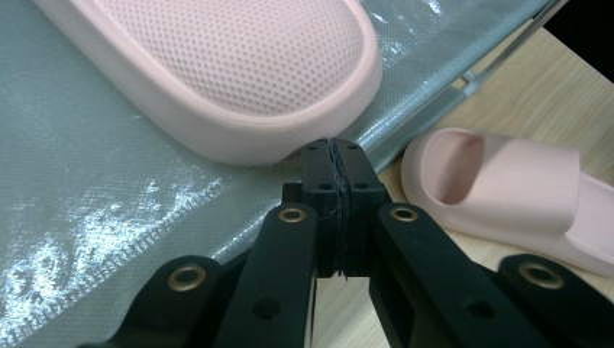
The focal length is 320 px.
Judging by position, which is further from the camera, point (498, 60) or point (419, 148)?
point (498, 60)

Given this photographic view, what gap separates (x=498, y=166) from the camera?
10.59 inches

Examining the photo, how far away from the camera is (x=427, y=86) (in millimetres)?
129

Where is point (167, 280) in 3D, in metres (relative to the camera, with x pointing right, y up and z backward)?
(-0.027, -0.020, -0.060)

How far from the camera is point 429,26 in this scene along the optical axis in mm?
143

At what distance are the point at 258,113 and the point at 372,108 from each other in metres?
0.042

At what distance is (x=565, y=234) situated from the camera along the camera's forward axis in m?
0.289

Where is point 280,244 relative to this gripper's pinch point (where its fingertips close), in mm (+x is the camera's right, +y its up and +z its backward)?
(-11, -20, 39)

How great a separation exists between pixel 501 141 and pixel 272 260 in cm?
29.4

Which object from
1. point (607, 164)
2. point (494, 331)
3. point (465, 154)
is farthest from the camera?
point (607, 164)

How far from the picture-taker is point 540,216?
259 millimetres

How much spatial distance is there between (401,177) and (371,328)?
0.141 meters

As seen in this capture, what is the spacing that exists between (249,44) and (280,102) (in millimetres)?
24

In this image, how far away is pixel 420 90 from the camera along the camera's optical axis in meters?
0.128

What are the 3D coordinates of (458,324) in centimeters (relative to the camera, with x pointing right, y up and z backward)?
(2.4, -2.3, -4.9)

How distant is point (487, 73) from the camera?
1.152 ft

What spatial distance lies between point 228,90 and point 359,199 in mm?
63

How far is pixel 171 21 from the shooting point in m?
0.115

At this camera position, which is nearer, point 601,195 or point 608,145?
point 601,195

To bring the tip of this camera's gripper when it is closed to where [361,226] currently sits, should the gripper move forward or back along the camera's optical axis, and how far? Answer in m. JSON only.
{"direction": "back", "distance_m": 0.020}

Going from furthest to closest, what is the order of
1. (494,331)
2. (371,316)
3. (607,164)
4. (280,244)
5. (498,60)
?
(607,164), (498,60), (371,316), (280,244), (494,331)

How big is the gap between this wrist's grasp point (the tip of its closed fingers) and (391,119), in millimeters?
36

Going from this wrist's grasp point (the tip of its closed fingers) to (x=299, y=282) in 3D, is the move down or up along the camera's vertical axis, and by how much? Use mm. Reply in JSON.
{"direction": "down", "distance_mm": 25}

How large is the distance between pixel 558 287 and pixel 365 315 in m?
0.241

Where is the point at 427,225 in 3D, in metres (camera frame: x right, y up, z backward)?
(0.028, -0.012, -0.074)

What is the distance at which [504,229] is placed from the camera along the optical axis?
28.5cm

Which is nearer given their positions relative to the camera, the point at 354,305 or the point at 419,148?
the point at 354,305
